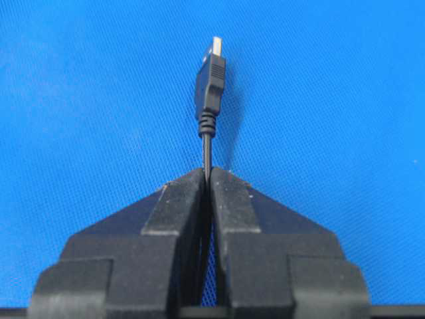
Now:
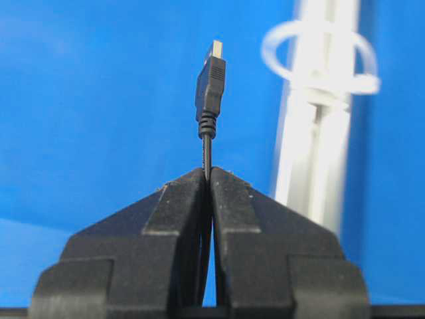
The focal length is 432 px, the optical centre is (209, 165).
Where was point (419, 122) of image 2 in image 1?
out of view
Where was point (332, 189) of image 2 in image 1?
out of view
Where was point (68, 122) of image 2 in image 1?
hidden
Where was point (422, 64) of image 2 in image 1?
out of view
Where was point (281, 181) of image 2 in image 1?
out of view
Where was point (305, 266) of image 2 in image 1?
on the gripper
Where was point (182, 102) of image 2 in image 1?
hidden
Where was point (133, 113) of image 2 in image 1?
hidden
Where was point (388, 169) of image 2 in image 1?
out of view
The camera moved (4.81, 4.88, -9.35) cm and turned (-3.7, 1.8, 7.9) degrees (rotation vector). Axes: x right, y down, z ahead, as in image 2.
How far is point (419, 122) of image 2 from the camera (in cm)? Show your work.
In image 1: out of view, so can't triangulate
Depth ≈ 24.1 cm
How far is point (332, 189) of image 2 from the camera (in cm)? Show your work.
In image 1: out of view, so can't triangulate
Depth ≈ 21.2 cm
